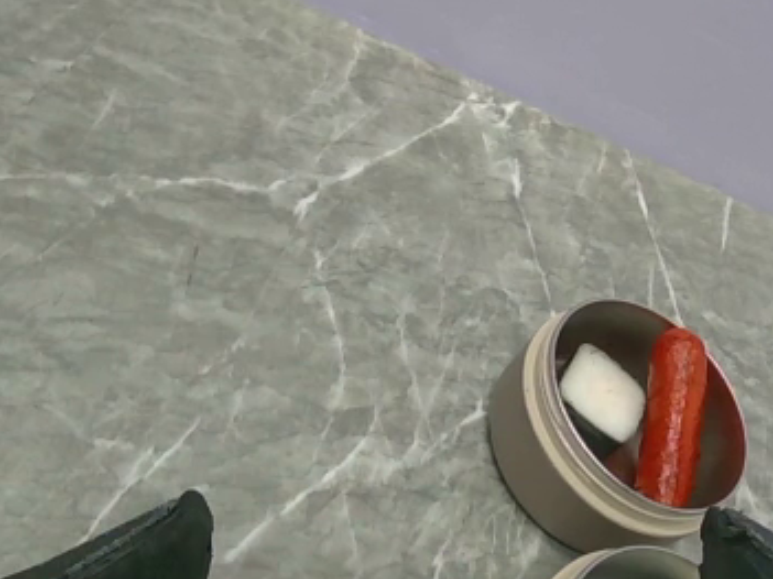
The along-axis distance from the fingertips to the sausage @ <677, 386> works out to 188 millimetres.
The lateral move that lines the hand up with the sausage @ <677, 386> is 93 millimetres to the right.
